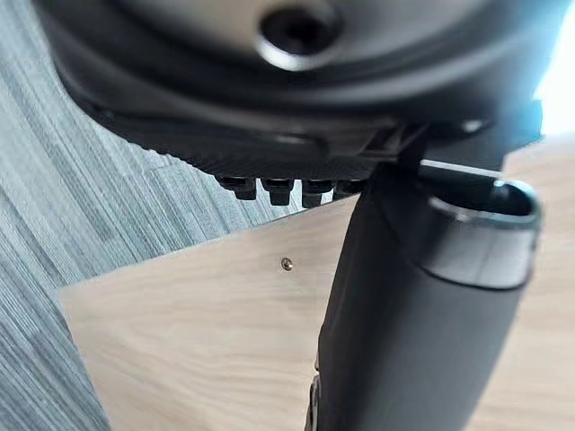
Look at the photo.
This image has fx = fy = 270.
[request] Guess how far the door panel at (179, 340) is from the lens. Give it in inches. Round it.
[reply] approximately 10 in
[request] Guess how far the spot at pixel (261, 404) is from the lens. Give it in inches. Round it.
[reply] approximately 8 in
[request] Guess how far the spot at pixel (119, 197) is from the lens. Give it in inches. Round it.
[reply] approximately 27 in
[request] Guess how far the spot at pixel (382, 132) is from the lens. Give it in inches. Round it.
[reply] approximately 2 in
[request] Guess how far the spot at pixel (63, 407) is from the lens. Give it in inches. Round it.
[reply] approximately 21 in
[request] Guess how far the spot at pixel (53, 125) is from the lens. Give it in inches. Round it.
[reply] approximately 23 in
